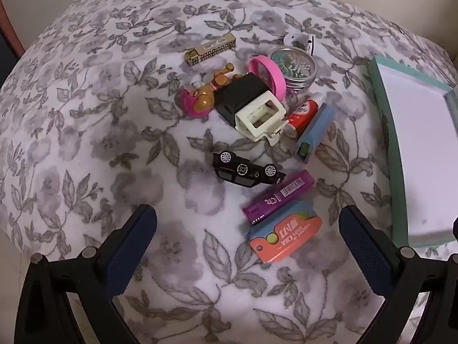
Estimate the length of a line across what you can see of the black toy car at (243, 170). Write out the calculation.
Real size: about 6.7 cm
Edge pixels: (212, 161), (279, 181)
Size in pixels = sqrt((279 - 212)^2 + (181 - 161)^2) = 70 px
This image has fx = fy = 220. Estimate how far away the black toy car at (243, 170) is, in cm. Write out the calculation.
Distance from the camera = focal length * real size / size in pixels = 220 * 6.7 / 70 = 21.1 cm
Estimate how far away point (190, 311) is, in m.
0.162
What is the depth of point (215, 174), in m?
0.228
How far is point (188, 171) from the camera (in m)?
0.227
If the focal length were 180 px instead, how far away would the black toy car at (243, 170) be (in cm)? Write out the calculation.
Distance from the camera = focal length * real size / size in pixels = 180 * 6.7 / 70 = 17.2 cm
